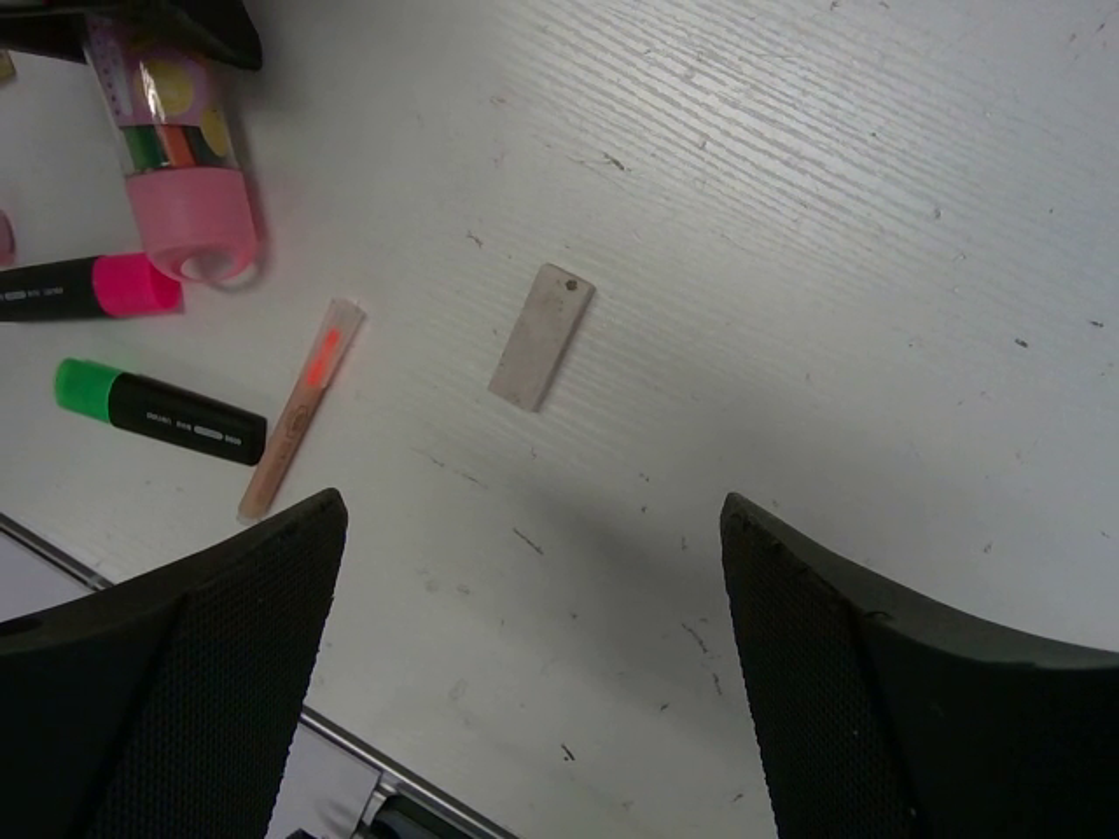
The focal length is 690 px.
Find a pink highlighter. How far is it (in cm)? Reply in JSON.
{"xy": [79, 291], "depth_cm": 30.4}
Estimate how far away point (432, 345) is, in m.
0.283
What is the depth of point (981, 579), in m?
0.248
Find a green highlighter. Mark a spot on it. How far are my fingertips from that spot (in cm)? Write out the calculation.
Where the fingertips would meet: at (530, 506), depth ≈ 14.9 cm
Green highlighter: at (163, 415), depth ≈ 31.0 cm
Forward = object depth - fingertip depth = 31.0 - 14.9 = 16.1 cm
Right of the fingertips ≈ -17.4 cm
Down from the fingertips ≈ -2.3 cm
Distance = sqrt(forward^2 + right^2 + down^2) = sqrt(16.1^2 + (-17.4)^2 + (-2.3)^2) = 23.8 cm
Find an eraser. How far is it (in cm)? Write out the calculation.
Location: (539, 338)
Opposite edges: (509, 403), (570, 273)
Span in pixels = sqrt((570 - 509)^2 + (403 - 273)^2) = 144 px
True span ≈ 5.5 cm
Distance = focal length * true span / span in pixels = 690 * 5.5 / 144 = 26.4 cm
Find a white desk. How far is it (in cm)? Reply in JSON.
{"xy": [840, 210], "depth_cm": 23.3}
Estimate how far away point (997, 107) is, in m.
0.214
